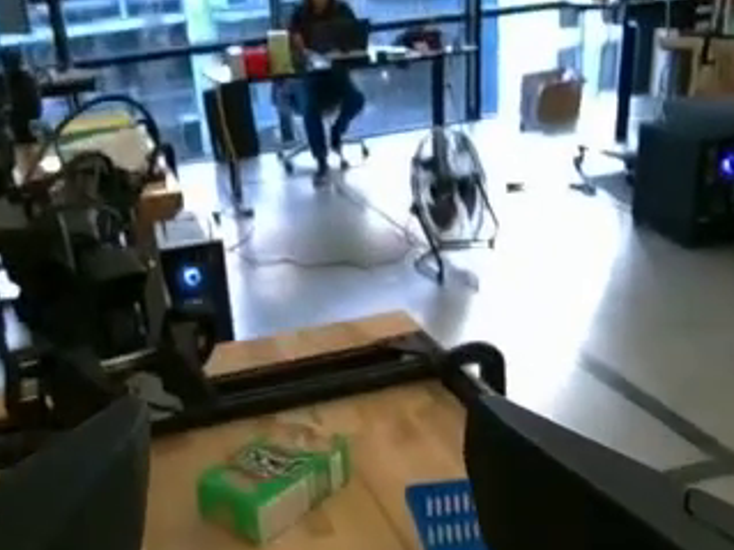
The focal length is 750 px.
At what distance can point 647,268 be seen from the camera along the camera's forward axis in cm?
332.3

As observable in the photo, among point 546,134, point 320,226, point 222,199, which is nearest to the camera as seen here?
point 320,226

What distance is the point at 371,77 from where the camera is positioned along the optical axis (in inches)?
179.26

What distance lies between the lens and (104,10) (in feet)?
13.174

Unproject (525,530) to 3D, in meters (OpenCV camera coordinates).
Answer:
(0.018, 0.030, 0.091)

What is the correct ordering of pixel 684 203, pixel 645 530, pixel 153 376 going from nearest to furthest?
pixel 645 530 → pixel 153 376 → pixel 684 203

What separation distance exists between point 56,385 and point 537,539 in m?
0.493

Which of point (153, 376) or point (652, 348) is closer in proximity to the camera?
point (153, 376)

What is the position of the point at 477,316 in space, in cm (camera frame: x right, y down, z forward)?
(40.6, 15.9, 293.6)

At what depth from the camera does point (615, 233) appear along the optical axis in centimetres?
373.1

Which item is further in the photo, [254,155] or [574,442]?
[254,155]

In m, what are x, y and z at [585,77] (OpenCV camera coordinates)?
(1.257, -1.158, 4.689)

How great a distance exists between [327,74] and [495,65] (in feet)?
3.589

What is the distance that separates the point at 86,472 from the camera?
0.076 metres

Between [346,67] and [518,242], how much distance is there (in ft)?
4.250

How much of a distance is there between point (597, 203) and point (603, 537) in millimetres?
4234

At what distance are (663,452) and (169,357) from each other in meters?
1.836

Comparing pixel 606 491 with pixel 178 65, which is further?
pixel 178 65

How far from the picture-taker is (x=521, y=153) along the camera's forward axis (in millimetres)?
4598

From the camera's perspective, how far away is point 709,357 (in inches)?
101.87

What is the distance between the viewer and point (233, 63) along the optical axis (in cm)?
395.5

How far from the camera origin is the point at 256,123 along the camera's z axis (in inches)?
174.63

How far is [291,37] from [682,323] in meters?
2.348
